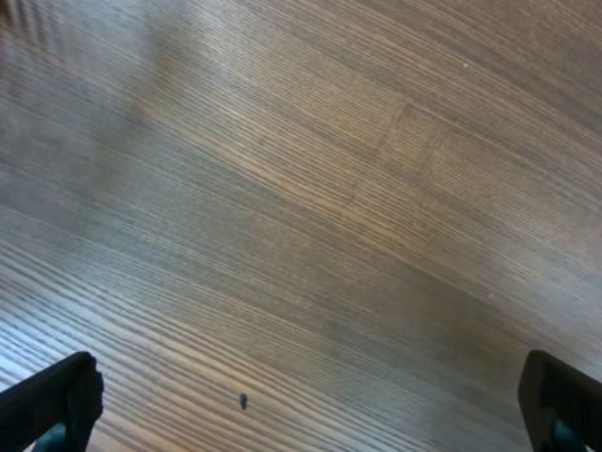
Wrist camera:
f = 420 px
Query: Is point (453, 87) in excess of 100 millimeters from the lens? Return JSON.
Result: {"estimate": true}
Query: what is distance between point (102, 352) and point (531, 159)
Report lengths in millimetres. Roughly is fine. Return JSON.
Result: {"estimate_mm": 351}
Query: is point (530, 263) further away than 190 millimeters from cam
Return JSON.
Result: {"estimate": true}
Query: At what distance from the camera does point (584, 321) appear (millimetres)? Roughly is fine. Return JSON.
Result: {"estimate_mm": 332}
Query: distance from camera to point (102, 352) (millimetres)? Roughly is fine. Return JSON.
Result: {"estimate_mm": 314}
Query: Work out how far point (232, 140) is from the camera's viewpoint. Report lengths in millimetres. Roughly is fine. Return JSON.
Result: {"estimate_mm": 297}
